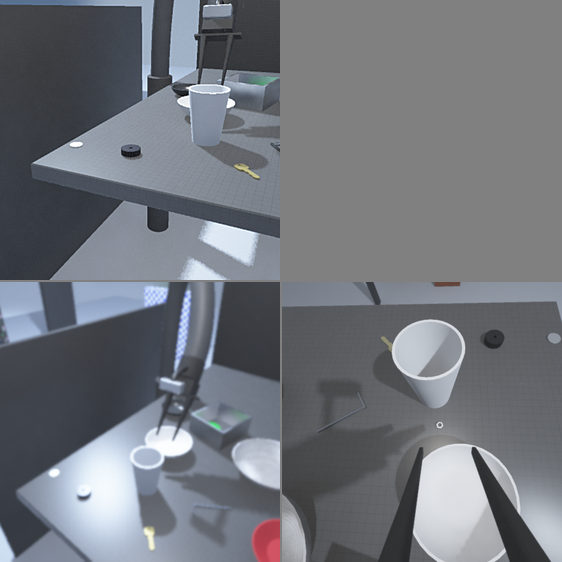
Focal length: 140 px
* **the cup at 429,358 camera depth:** 20 centimetres
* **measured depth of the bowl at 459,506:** 18 centimetres
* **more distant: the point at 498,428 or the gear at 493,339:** the gear at 493,339
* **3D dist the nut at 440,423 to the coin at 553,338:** 27 centimetres
